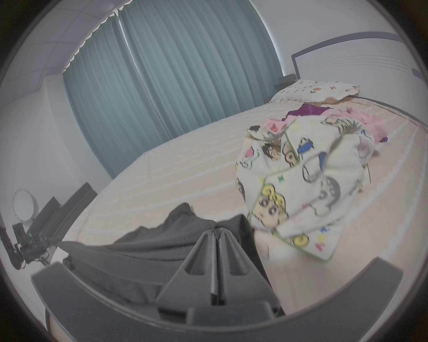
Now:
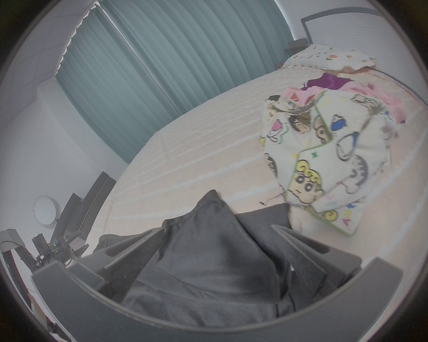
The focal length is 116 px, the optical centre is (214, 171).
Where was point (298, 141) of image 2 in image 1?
[268, 166]
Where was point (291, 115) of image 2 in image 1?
[265, 143]
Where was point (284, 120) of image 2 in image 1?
[257, 147]
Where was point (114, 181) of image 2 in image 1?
[95, 194]
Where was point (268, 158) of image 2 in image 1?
[238, 183]
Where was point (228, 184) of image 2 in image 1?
[200, 207]
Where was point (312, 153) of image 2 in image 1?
[279, 177]
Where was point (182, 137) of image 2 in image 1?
[167, 160]
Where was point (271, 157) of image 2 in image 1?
[241, 182]
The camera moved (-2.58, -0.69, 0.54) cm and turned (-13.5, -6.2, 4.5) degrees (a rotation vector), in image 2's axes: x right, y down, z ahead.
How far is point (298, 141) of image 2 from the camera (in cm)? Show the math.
Same point in image 1: (268, 166)
Lens distortion: too large to triangulate
Depth ≈ 13.0 cm
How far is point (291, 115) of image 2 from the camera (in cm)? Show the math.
Same point in image 1: (265, 143)
Lens distortion: too large to triangulate
Depth ≈ 17.2 cm
